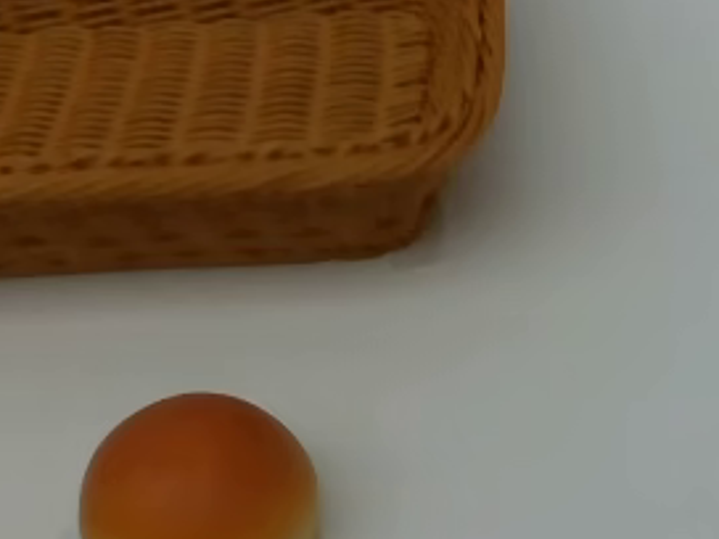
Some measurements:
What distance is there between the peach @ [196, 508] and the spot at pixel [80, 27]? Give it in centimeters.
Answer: ~33.0 centimeters
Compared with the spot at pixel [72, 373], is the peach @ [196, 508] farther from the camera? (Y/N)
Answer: N
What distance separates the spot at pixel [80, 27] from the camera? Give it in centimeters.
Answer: ~70.5 centimeters
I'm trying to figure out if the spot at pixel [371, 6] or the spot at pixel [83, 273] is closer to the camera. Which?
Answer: The spot at pixel [83, 273]
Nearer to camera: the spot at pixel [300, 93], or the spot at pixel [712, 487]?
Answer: The spot at pixel [712, 487]
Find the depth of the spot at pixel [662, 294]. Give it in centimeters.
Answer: ~52.8 centimeters
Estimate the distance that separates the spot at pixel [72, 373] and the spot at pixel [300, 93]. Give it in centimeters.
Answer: ~16.6 centimeters
